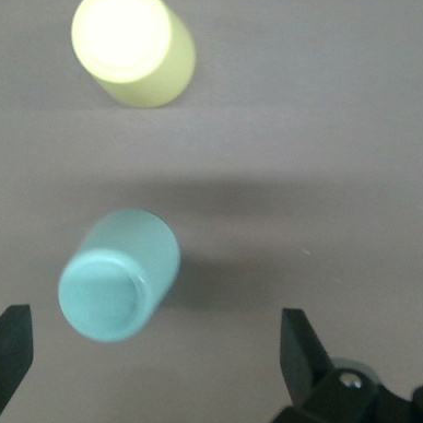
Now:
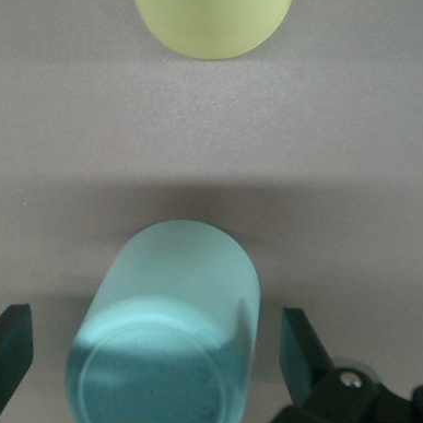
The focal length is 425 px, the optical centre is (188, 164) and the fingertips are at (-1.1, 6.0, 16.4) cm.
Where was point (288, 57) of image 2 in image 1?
[192, 105]
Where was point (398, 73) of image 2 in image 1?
[260, 114]
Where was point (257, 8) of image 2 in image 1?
[164, 87]
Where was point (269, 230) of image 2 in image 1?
[186, 213]
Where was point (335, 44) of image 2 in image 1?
[221, 96]
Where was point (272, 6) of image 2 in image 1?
[175, 84]
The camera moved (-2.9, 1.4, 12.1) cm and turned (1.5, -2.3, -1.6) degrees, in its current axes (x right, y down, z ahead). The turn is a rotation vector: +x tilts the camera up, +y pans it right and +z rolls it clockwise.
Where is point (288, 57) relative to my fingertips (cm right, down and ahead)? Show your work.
Same point in image 1: (192, 105)
Lens distortion: small
Without the rotation = (192, 105) rotated by (-1.5, 2.3, 1.6) degrees = (211, 117)
Parallax in x = 211 - 288 = -77 px
Pixels from centre = 211 - 188 = 23 px
Depth = (focal length * move right - pixels from centre * move ahead) / parallax = (425 * (-2.9) - 23 * 12.1) / (-77) = (-1232.5 - 278.3) / (-77) = -1510.8 / (-77) = 19.6 cm
Right of the camera = (x - centre x) * depth / focal length = (288 - 188) * 19.6 / 425 = 4.6 cm
Down from the camera = (y - centre y) * depth / focal length = (57 - 164) * 19.6 / 425 = -4.9 cm
From the fingertips = (right, down, depth) - fingertips = (4.6, -4.9, 19.6) - (-1.1, 6.0, 16.4) = (5.7, -10.9, 3.2) cm
Between the fingers? no
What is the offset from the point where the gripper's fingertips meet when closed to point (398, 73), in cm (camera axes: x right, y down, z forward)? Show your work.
Same point in image 1: (260, 114)
Lens distortion: small
Without the rotation = (260, 114) rotated by (-1.5, 2.3, 1.6) degrees = (279, 127)
Parallax in x = 279 - 398 = -119 px
Pixels from centre = 279 - 188 = 91 px
Depth = (focal length * move right - pixels from centre * move ahead) / parallax = (425 * (-2.9) - 91 * 12.1) / (-119) = (-1232.5 - 1101.1) / (-119) = -2333.6 / (-119) = 19.6 cm
Right of the camera = (x - centre x) * depth / focal length = (398 - 188) * 19.6 / 425 = 9.7 cm
Down from the camera = (y - centre y) * depth / focal length = (73 - 164) * 19.6 / 425 = -4.2 cm
From the fingertips = (right, down, depth) - fingertips = (9.7, -4.2, 19.6) - (-1.1, 6.0, 16.4) = (10.8, -10.2, 3.2) cm
Between the fingers? no
